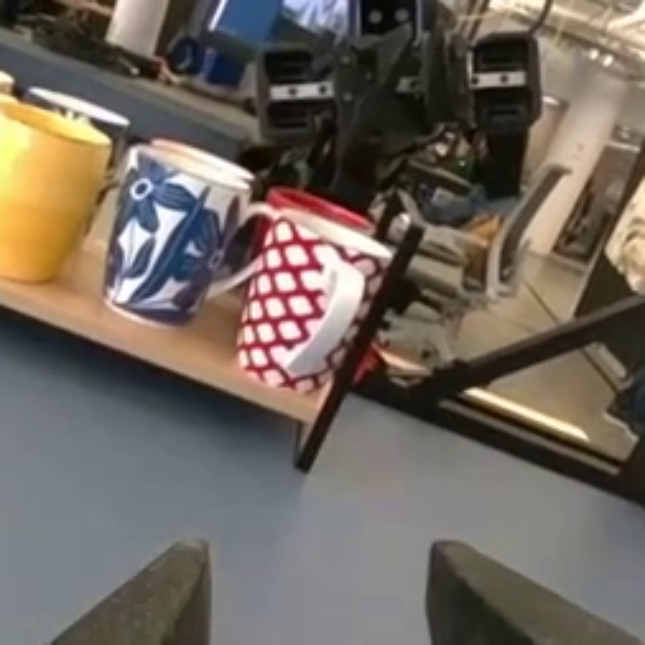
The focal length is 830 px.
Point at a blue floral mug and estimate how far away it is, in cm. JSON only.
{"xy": [184, 207], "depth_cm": 52.9}
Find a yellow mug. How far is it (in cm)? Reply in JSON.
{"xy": [39, 156], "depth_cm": 51.5}
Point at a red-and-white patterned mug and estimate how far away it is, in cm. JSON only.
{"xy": [317, 268], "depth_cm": 50.9}
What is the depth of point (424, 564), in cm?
48.8
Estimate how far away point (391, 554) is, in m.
0.487
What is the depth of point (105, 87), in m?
1.061
